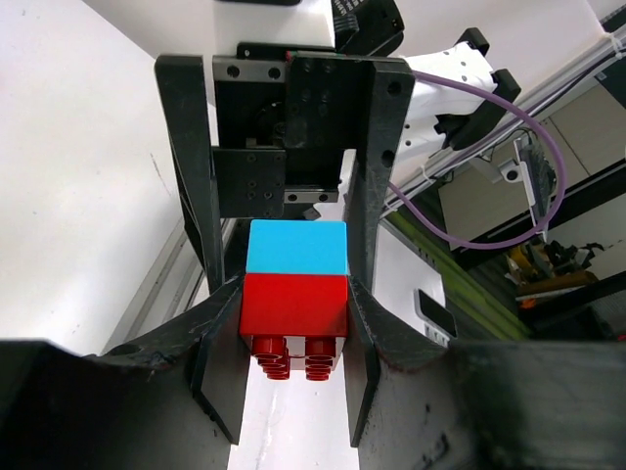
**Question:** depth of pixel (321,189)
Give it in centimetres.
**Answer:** 24 cm

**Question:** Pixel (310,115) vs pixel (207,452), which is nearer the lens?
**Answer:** pixel (207,452)

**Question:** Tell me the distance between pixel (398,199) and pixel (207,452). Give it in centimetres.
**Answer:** 81 cm

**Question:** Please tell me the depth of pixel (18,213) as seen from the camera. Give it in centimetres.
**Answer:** 40 cm

